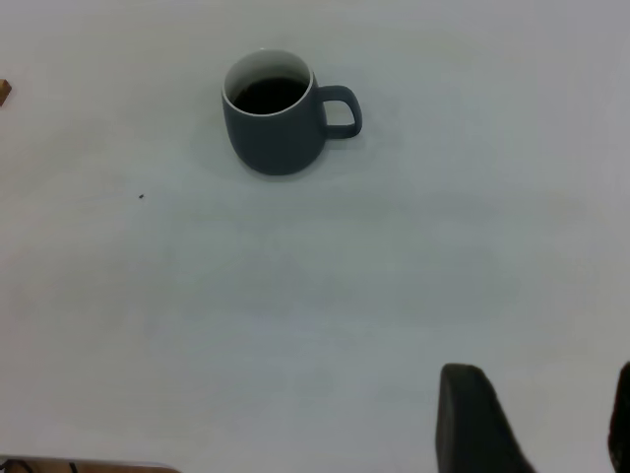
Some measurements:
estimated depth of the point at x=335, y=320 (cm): 50.1
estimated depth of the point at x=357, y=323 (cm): 49.9
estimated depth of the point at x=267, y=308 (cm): 51.1
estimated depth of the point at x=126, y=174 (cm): 58.8
